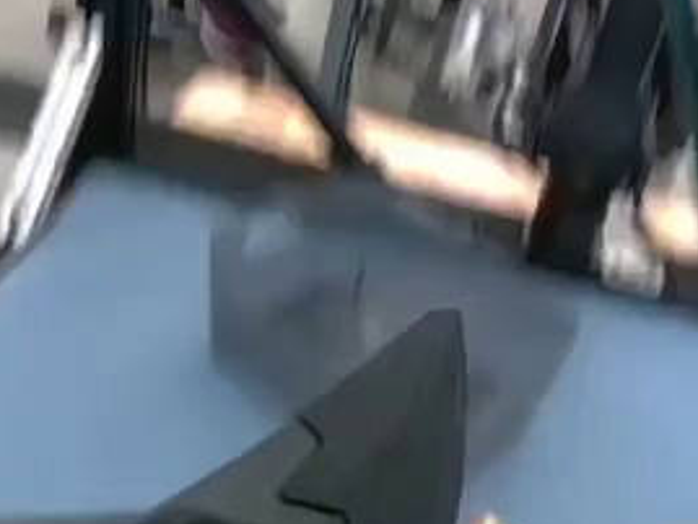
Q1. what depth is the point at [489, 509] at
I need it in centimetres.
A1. 46.8 centimetres.

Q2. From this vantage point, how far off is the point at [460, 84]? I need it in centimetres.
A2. 298.4 centimetres.

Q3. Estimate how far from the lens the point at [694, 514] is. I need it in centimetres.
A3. 48.4 centimetres.

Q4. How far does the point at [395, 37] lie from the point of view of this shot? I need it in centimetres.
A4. 322.2 centimetres.

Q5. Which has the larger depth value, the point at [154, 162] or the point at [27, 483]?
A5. The point at [154, 162].

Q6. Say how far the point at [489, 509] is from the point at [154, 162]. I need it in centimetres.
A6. 38.3 centimetres.

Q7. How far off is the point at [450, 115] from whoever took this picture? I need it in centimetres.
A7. 283.5 centimetres.

